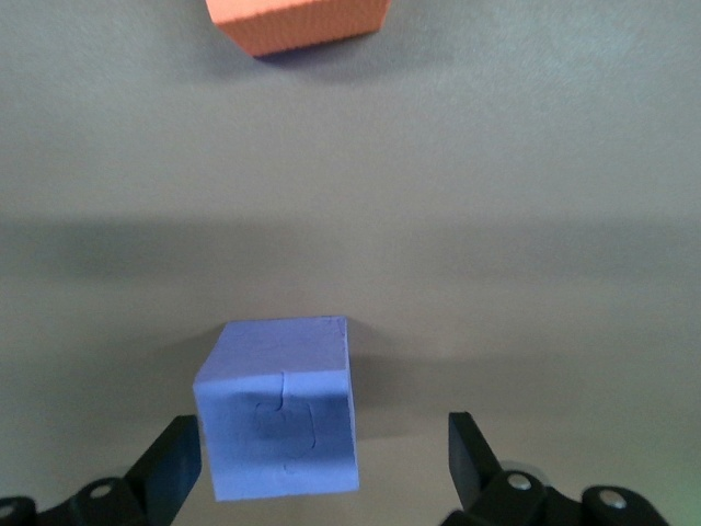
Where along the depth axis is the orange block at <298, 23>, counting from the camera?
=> The depth of the orange block at <298, 23> is 0.150 m.
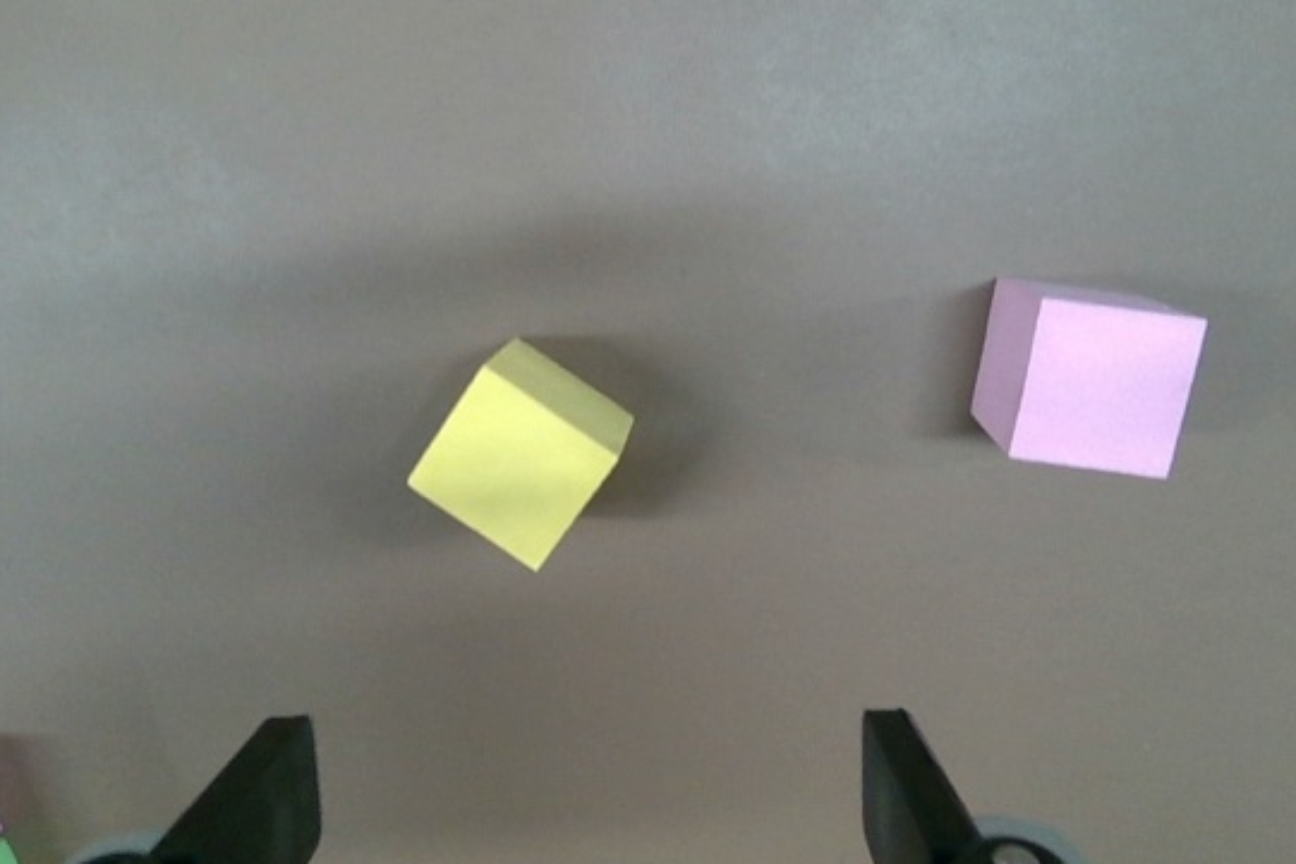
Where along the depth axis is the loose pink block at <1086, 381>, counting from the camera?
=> The depth of the loose pink block at <1086, 381> is 0.332 m.
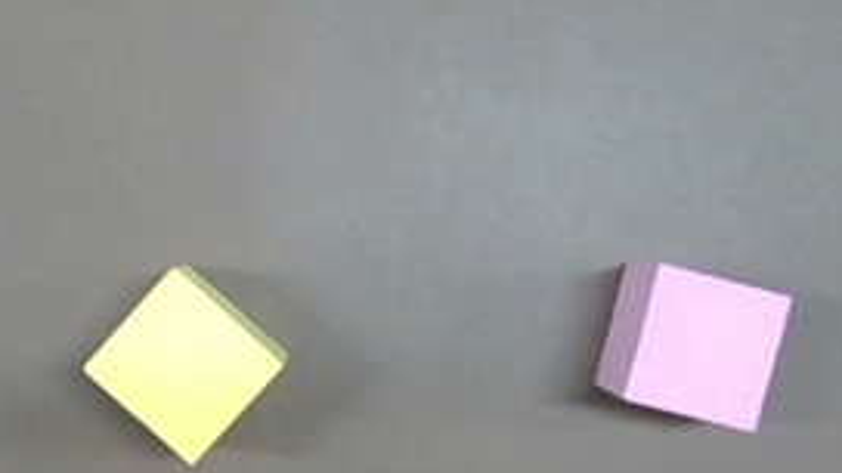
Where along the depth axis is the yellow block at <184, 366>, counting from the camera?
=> The depth of the yellow block at <184, 366> is 0.513 m.
